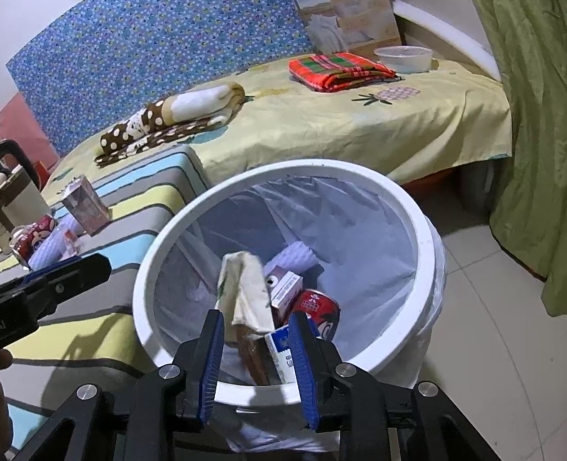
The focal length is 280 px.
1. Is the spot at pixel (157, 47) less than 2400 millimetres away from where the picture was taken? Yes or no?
Yes
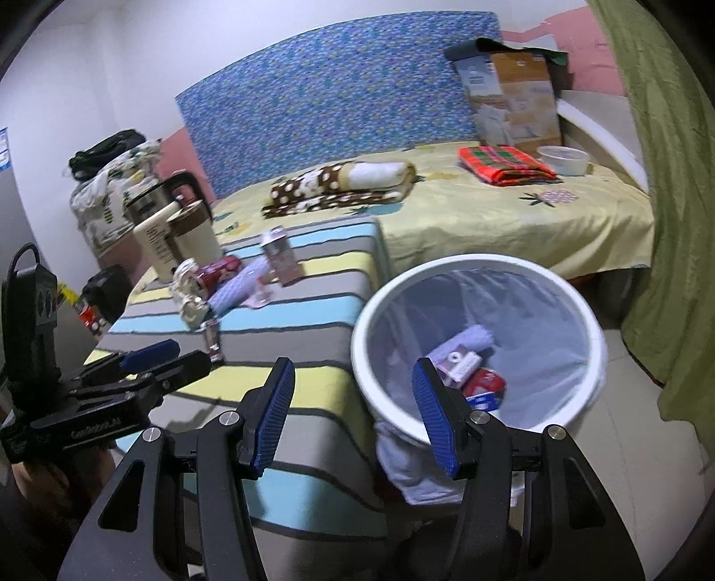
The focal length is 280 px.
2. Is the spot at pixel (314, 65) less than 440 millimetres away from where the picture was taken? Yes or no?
No
